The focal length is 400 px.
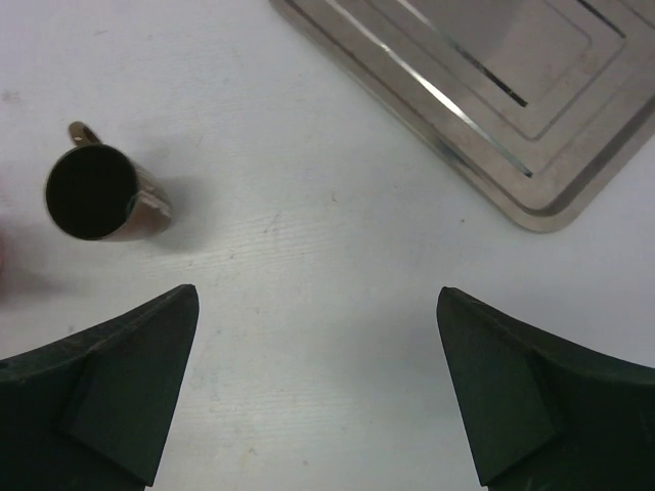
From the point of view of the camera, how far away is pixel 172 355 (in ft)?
0.403

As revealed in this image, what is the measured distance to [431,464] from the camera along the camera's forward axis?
324mm

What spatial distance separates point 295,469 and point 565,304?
26.1 cm

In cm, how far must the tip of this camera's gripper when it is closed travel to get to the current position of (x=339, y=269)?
19.3

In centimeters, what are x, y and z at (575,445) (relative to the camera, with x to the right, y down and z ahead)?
(4.4, 3.5, 6.9)

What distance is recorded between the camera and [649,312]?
0.327m

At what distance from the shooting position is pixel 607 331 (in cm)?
32.8

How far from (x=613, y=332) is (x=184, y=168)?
0.388 metres

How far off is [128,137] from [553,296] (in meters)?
0.393

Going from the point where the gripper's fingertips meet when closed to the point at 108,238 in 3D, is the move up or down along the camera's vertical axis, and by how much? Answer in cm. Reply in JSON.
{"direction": "up", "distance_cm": 2.2}

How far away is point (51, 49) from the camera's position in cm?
37.1

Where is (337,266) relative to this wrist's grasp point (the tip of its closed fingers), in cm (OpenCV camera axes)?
(1.3, 0.0, 19.3)

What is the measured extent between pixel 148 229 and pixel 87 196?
0.167 feet

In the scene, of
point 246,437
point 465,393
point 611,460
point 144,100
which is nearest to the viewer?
point 611,460

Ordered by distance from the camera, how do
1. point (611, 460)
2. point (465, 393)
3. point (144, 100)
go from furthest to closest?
point (144, 100) → point (465, 393) → point (611, 460)

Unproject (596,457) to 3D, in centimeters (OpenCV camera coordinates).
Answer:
(4.5, 3.5, 6.6)

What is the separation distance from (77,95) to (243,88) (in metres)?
0.154

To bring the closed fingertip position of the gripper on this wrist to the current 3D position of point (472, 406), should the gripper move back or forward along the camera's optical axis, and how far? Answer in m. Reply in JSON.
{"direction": "back", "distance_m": 0.034}

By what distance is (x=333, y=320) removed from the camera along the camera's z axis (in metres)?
0.338

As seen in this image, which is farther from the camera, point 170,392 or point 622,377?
point 170,392

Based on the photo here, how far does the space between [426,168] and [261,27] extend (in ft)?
0.647

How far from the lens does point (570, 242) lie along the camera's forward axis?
1.099 feet

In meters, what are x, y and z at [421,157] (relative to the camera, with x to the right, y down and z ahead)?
(0.083, -0.075, 0.347)

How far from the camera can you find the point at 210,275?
34.6 cm

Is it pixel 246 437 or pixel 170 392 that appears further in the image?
pixel 246 437

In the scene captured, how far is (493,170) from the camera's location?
34.0 cm

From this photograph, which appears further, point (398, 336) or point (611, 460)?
point (398, 336)
